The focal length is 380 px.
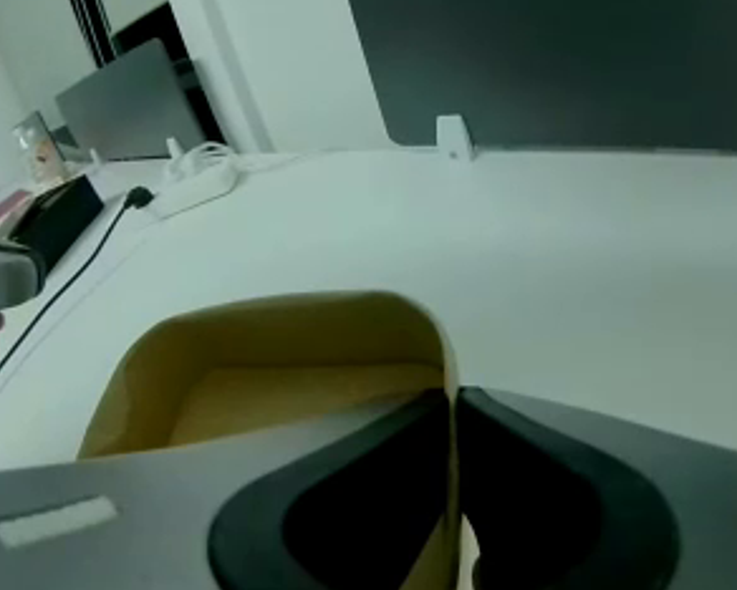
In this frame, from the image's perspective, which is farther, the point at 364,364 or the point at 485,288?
the point at 485,288

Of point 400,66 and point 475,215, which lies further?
point 400,66

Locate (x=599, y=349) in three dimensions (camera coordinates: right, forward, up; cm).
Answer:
(14.6, 22.1, -4.1)

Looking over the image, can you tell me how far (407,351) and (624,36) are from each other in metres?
0.339

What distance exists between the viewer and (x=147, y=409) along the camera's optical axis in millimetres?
184

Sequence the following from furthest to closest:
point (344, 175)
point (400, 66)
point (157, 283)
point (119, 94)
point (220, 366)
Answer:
point (119, 94) → point (344, 175) → point (157, 283) → point (400, 66) → point (220, 366)

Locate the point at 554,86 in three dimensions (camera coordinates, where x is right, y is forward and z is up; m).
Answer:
(0.184, 0.312, 0.207)

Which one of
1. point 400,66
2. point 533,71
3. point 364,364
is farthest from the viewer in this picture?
point 400,66

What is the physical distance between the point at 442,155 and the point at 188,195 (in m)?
0.401

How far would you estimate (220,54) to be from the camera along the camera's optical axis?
61.6 centimetres

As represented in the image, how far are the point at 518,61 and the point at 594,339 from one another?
11.02 inches

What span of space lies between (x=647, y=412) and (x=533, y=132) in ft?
1.018

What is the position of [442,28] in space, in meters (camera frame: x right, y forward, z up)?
(0.068, 0.323, 0.272)

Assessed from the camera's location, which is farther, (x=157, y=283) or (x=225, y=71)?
(x=225, y=71)

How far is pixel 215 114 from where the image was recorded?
28.80 inches

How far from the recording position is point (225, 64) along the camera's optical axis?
2.069 feet

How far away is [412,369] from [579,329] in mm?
148

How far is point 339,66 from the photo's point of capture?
542mm

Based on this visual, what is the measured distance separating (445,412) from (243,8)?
2.376 feet

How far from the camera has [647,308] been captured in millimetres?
222

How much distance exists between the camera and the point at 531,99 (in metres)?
0.336

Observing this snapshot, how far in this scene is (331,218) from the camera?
429 millimetres

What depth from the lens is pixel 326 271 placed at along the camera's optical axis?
0.367 metres
